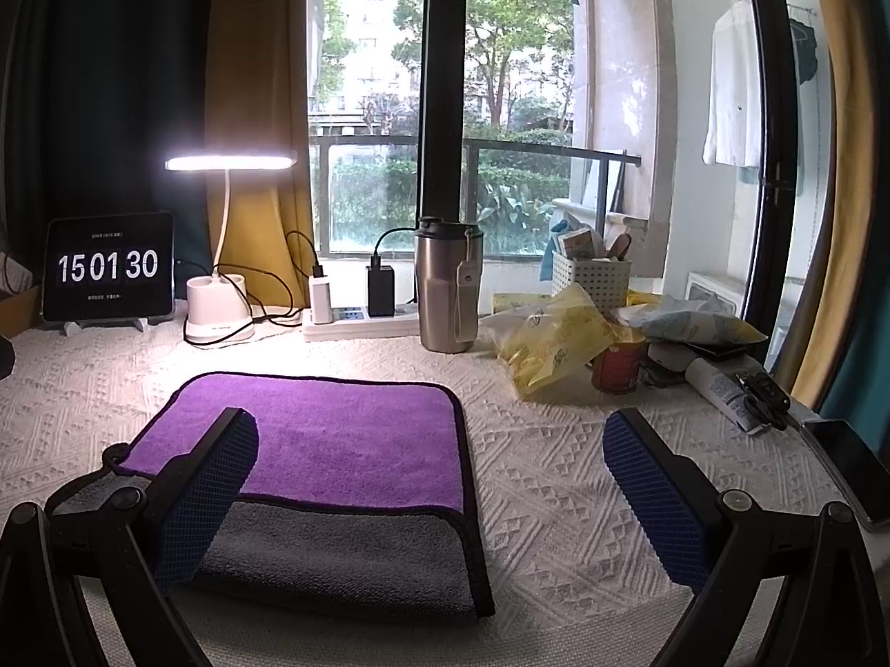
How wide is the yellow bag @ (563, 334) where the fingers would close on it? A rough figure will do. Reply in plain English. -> The width across the yellow bag @ (563, 334) works out to 8cm.
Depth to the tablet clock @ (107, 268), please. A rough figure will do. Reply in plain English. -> Seen from the camera, the tablet clock @ (107, 268) lies at a depth of 54cm.
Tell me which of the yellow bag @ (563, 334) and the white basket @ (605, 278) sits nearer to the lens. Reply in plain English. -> Of the white basket @ (605, 278) and the yellow bag @ (563, 334), the one nearer the lens is the yellow bag.
